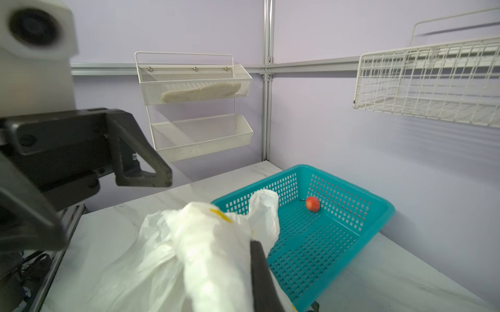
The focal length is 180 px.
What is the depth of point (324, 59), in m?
0.498
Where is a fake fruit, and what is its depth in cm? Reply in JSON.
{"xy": [312, 204], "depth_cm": 50.1}
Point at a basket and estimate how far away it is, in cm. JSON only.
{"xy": [311, 242], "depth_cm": 42.8}
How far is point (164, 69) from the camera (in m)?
0.564
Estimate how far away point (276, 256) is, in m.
0.399
